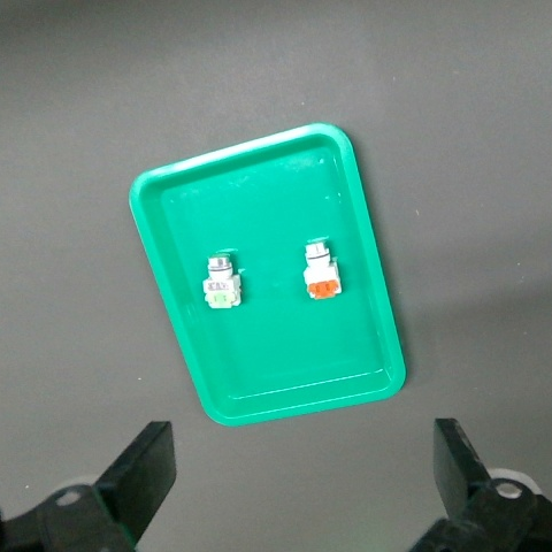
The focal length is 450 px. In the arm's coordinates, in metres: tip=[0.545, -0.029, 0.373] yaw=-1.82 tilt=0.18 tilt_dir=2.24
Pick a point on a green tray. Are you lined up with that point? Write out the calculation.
Green tray: pixel (280, 355)
Where the gripper would land: (358, 261)
Gap right in the picture ≈ -0.102 m
Gap up in the picture ≈ -0.125 m
Picture right, in the arm's axes = (cos(yaw), sin(yaw)) = (cos(-1.82), sin(-1.82)) = (-0.247, -0.969)
Picture up, in the arm's axes = (-sin(yaw), cos(yaw)) = (0.969, -0.247)
Move = gap right × picture right + gap up × picture up = -0.102 × (-0.247, -0.969) + (-0.125) × (0.969, -0.247) = (-0.096, 0.130) m
New position = tip + move = (0.545, -0.029) + (-0.096, 0.130) = (0.449, 0.101) m
Distance to move = √((-0.096)² + 0.130²) = 0.162 m
Lined up (within 0.02 m)? 0.162 ≥ 0.02, so no
